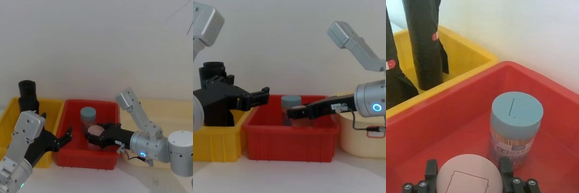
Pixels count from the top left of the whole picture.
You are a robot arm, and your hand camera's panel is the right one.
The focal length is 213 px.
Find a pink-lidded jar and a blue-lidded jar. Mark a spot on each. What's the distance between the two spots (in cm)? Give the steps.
Pink-lidded jar: pixel (467, 186), depth ~ 15.1 cm
Blue-lidded jar: pixel (515, 124), depth ~ 18.7 cm
Difference in the image plane ~ 6.3 cm
Depth difference = 18.7 - 15.1 = 3.6 cm
Straight-line distance = sqrt(difference in the image plane**2 + depth difference**2) = sqrt(6.3**2 + 3.6**2) = 7.3 cm
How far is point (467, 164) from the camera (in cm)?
16.0
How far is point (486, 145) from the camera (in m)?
0.267
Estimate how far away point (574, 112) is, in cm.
22.9
